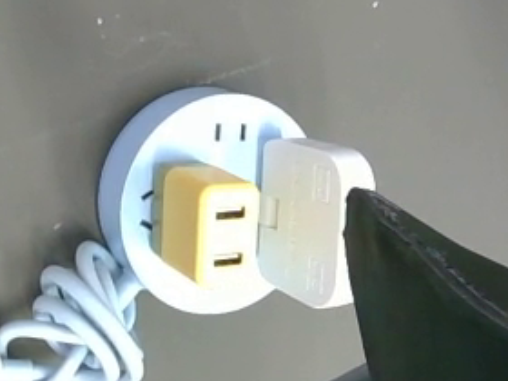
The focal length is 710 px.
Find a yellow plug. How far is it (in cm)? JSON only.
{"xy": [207, 224], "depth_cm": 26.1}
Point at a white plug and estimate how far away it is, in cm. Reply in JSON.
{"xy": [307, 175], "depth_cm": 28.7}
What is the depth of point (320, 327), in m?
0.383
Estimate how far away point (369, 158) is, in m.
0.379
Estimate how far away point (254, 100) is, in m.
0.315
